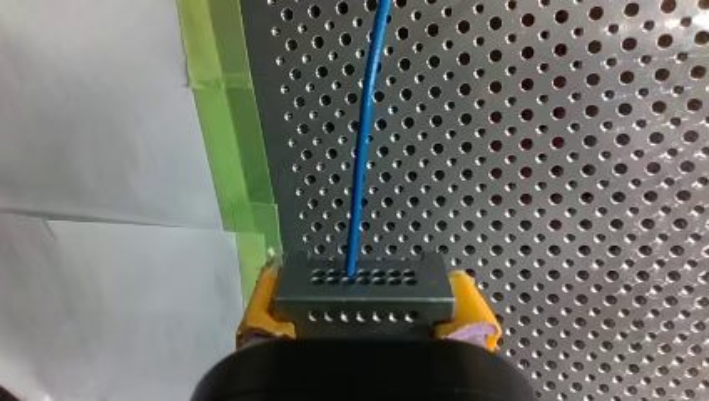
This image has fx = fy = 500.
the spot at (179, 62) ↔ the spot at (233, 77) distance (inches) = 2
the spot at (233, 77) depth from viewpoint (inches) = 15
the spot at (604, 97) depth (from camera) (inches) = 13
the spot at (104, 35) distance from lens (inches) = 15
